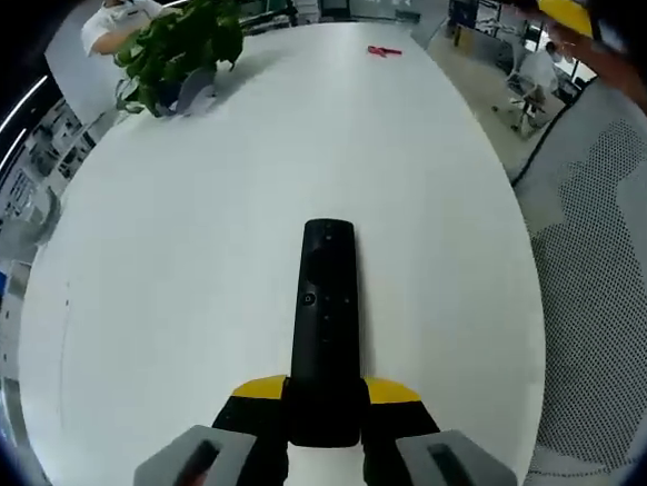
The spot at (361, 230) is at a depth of 19 cm.
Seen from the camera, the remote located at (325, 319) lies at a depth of 12 cm.
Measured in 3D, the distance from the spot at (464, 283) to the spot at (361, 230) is 9 cm.
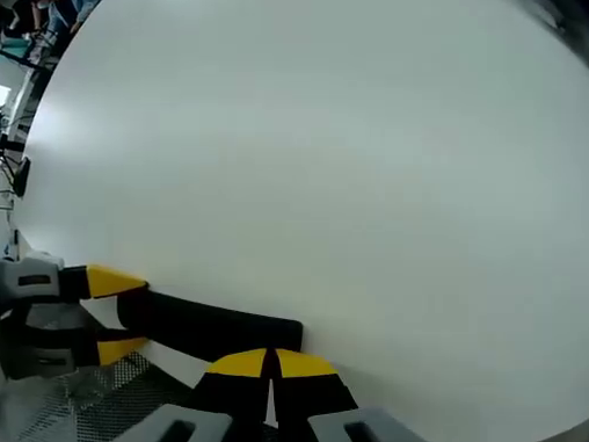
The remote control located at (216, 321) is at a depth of 13 cm.
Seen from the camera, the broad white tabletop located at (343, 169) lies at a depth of 13 cm.
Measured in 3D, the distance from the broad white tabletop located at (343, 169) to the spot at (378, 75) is 7 cm.
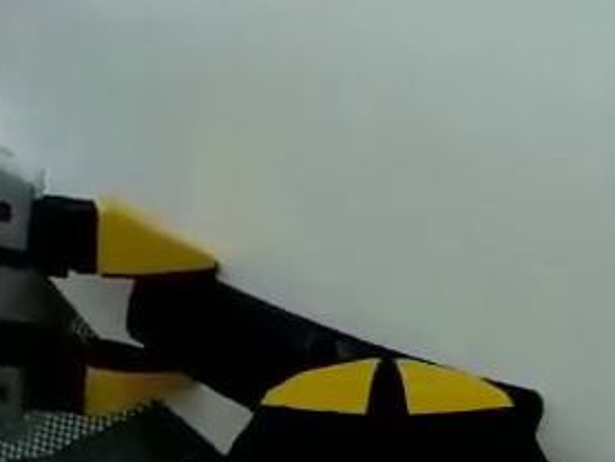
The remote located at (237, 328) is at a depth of 16 cm.
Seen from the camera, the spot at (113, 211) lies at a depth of 14 cm.
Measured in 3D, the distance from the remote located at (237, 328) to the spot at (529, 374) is 9 cm.
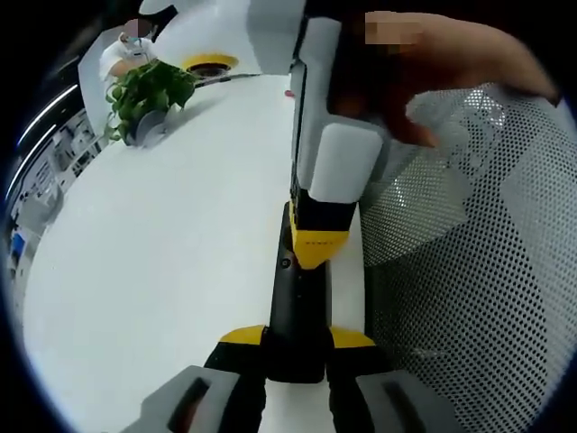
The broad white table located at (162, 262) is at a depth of 16 cm.
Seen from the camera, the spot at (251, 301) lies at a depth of 14 cm.
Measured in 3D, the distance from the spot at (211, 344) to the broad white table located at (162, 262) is 10 cm.
